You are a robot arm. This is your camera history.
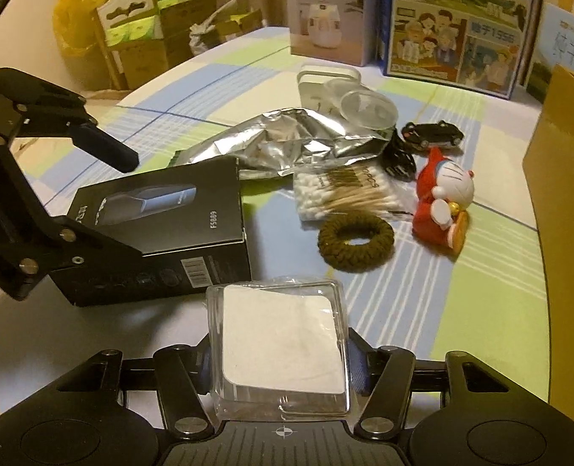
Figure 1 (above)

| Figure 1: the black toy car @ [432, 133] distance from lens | 274 millimeters |
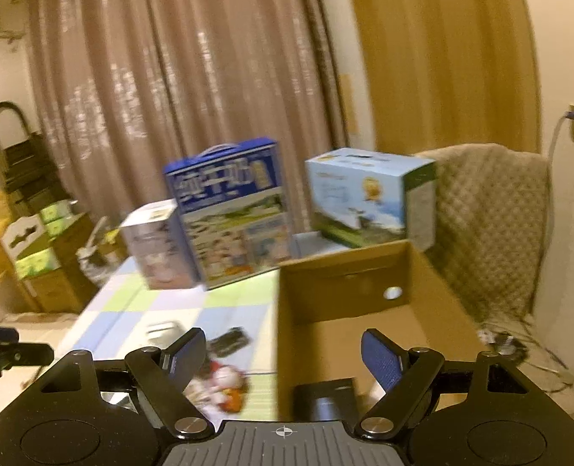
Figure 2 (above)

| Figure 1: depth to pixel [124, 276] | 165 millimeters |
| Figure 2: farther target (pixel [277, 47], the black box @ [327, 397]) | Pixel [277, 47] |
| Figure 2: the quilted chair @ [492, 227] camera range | 708 millimeters |
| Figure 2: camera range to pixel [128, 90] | 1465 millimeters |
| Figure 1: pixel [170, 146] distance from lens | 311 millimeters |
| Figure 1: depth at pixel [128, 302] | 183 millimeters |
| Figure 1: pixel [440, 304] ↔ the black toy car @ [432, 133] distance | 177 millimeters |
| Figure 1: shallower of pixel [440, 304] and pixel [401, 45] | Pixel [440, 304] |
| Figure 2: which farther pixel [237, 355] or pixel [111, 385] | Pixel [237, 355] |
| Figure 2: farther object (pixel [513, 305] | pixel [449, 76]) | Pixel [513, 305] |
